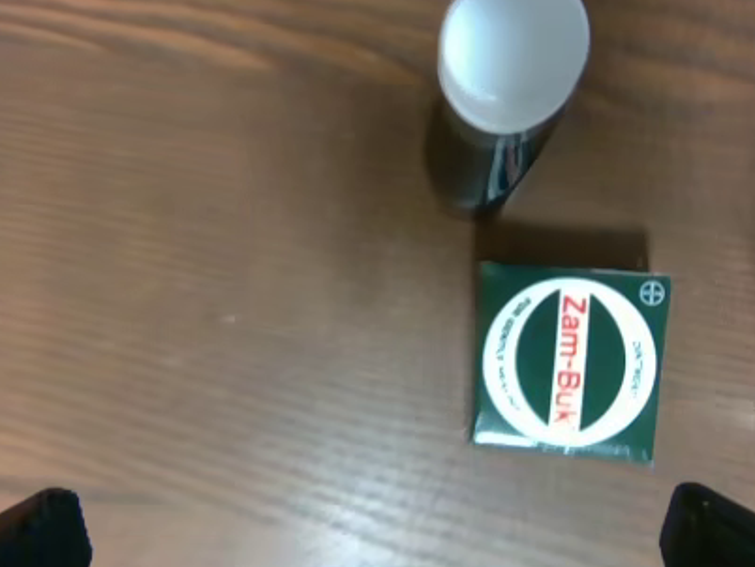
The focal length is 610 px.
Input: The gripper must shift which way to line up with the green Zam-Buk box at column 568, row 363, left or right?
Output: right
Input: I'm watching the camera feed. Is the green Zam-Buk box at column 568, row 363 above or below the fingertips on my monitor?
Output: above
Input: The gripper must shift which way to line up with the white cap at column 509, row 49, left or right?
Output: right
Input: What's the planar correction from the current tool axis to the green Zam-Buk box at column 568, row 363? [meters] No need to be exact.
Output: right: 0.07m / down: 0.03m
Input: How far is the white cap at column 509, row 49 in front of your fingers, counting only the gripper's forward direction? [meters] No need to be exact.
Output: roughly 0.06m
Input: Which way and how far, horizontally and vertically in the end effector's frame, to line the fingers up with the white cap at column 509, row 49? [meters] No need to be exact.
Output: right: 0.03m / up: 0.06m
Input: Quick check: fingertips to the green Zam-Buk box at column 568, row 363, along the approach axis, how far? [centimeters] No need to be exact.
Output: roughly 10cm
